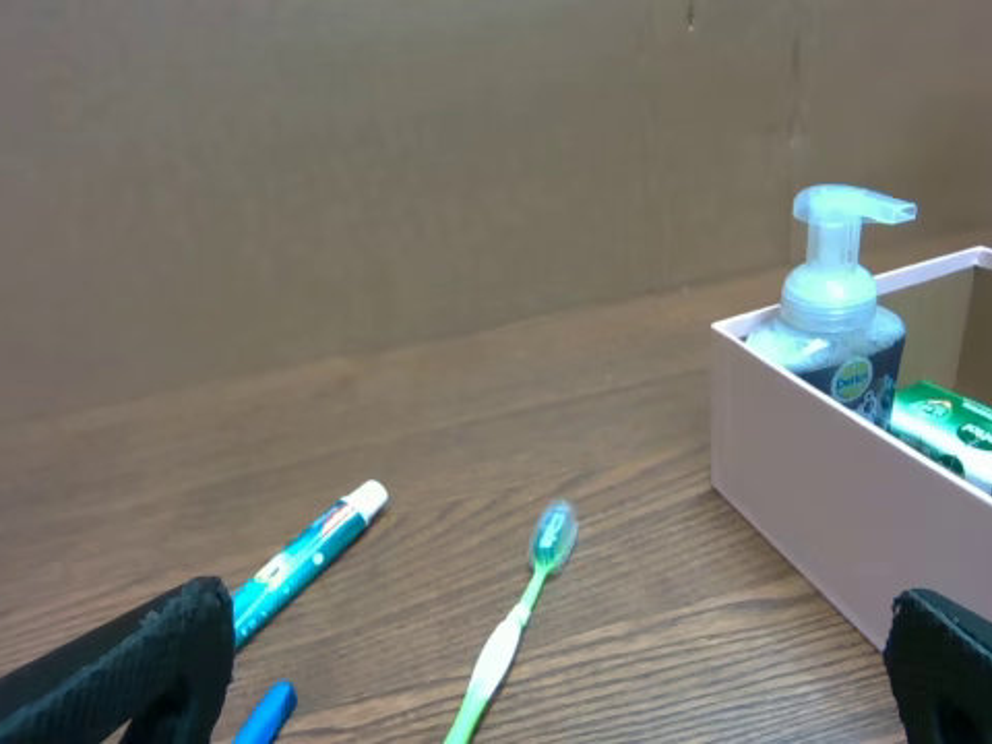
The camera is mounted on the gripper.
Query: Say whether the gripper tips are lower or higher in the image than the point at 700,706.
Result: higher
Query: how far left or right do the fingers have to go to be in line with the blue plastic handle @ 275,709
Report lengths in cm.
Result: 11.8 cm left
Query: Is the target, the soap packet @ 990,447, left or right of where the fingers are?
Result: right
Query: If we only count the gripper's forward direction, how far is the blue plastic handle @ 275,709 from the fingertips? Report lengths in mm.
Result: approximately 114 mm
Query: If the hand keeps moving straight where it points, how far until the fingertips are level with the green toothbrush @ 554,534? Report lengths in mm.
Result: approximately 200 mm
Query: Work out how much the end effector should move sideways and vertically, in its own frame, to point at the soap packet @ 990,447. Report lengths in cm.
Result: 21.7 cm right, 11.1 cm down
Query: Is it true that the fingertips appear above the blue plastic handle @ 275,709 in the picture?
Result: yes
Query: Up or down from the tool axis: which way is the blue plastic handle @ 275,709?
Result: down
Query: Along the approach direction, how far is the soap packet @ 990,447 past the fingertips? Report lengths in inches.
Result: approximately 8.6 in
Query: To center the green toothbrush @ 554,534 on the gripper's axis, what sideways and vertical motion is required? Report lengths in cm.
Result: 0.5 cm left, 15.1 cm down
